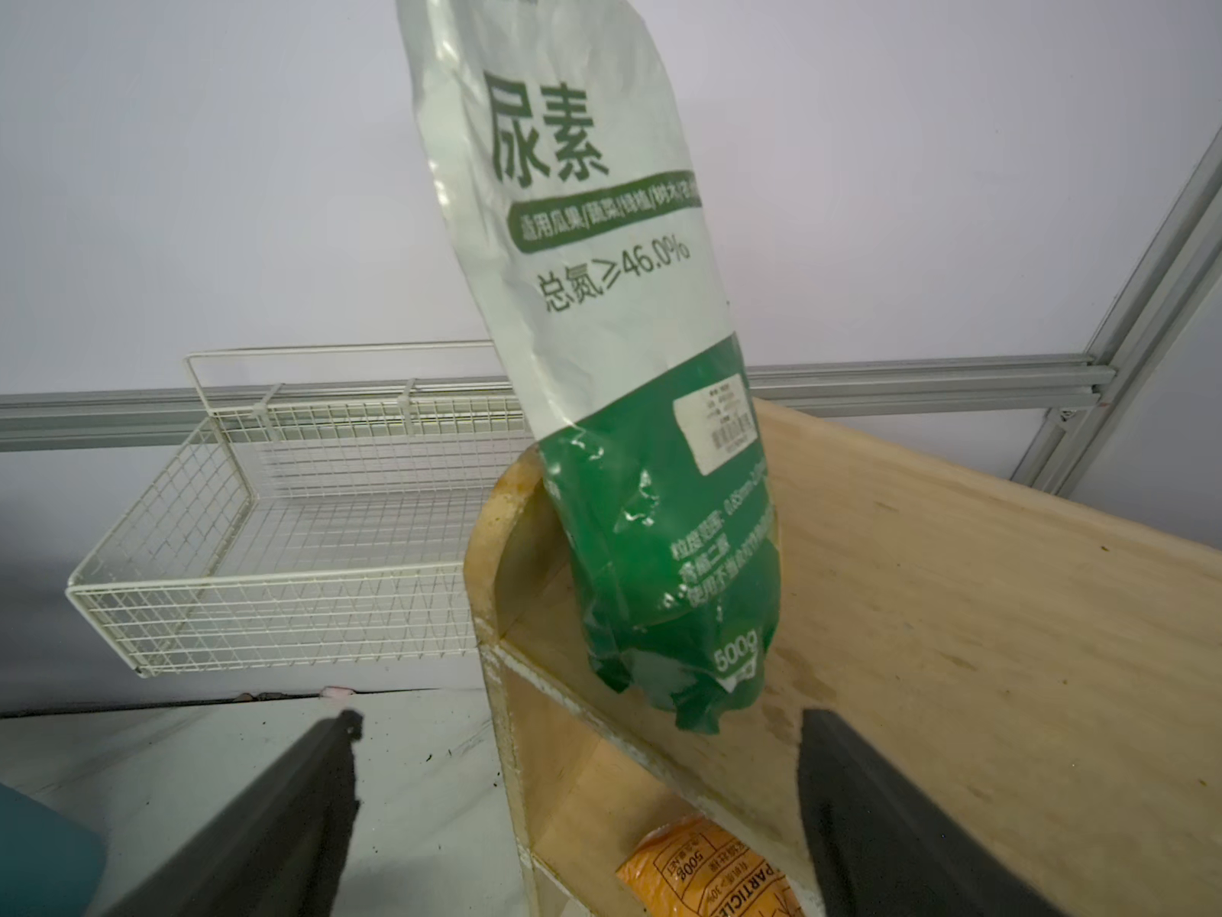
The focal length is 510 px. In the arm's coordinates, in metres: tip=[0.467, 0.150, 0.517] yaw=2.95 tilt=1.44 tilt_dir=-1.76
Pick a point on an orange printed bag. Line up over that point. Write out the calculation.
Orange printed bag: pixel (703, 866)
Going straight down, the gripper lands at: (584, 890)
Offset right in the image ≈ 0.060 m
Offset up in the image ≈ 0.059 m
Image right, in the arm's axes = (cos(yaw), sin(yaw)) = (cos(2.95), sin(2.95)) = (-0.982, 0.190)
Image up, in the arm's axes = (-sin(yaw), cos(yaw)) = (-0.190, -0.982)
Move = offset right * image right + offset up * image up = 0.060 * (-0.982, 0.190) + 0.059 * (-0.190, -0.982) = (-0.070, -0.047) m
Target = tip + move = (0.467, 0.150) + (-0.070, -0.047) = (0.397, 0.103) m
Length of the move = sqrt((-0.070)^2 + (-0.047)^2) = 0.084 m
Lined up to begin with (within 0.02 m)? 0.084 >= 0.02, so no
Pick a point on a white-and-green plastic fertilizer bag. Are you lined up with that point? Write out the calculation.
White-and-green plastic fertilizer bag: pixel (609, 356)
Going straight down, the gripper lands at: (584, 890)
Offset right in the image ≈ 0.010 m
Offset up in the image ≈ 0.065 m
Image right, in the arm's axes = (cos(yaw), sin(yaw)) = (cos(2.95), sin(2.95)) = (-0.982, 0.190)
Image up, in the arm's axes = (-sin(yaw), cos(yaw)) = (-0.190, -0.982)
Move = offset right * image right + offset up * image up = 0.010 * (-0.982, 0.190) + 0.065 * (-0.190, -0.982) = (-0.022, -0.062) m
Target = tip + move = (0.467, 0.150) + (-0.022, -0.062) = (0.445, 0.088) m
Length of the move = sqrt((-0.022)^2 + (-0.062)^2) = 0.066 m
Lined up (within 0.02 m)? 0.066 >= 0.02, so no
